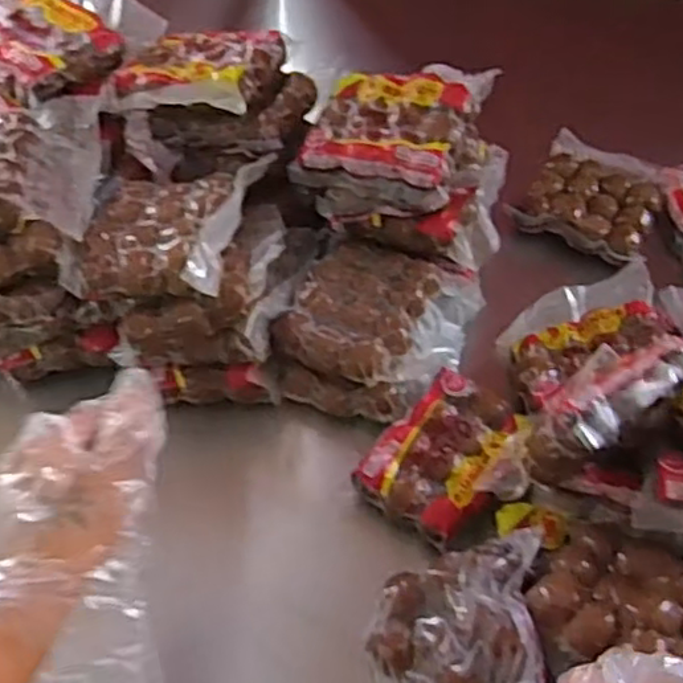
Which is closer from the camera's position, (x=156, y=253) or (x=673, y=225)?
(x=156, y=253)

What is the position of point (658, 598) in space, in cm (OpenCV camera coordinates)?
(18.7, 15.2, 46.2)

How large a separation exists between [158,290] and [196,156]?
202mm

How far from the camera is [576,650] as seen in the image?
0.461 meters

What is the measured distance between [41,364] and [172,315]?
0.470 feet

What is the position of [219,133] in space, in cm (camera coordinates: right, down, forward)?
(-9.8, -17.1, 68.3)

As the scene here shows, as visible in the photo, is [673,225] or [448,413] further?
[673,225]

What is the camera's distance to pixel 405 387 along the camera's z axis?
2.110 feet

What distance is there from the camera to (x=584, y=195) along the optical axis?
0.742m

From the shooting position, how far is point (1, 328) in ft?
2.151

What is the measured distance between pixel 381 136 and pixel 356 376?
183mm

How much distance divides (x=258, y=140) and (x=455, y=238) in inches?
7.02

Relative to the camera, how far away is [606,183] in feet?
2.461

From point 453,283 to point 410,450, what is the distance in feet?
0.518

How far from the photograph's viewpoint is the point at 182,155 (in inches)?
29.43

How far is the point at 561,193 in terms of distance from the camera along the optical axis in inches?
29.36

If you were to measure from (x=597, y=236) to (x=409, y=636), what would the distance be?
399 mm

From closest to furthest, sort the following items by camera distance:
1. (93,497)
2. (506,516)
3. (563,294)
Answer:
(93,497), (506,516), (563,294)

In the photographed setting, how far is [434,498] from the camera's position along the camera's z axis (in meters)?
0.566

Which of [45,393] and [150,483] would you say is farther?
[45,393]

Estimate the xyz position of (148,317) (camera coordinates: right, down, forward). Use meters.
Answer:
(-0.134, -0.017, 0.594)

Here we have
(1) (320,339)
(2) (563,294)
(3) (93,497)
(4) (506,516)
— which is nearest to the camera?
(3) (93,497)

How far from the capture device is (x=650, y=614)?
1.483ft
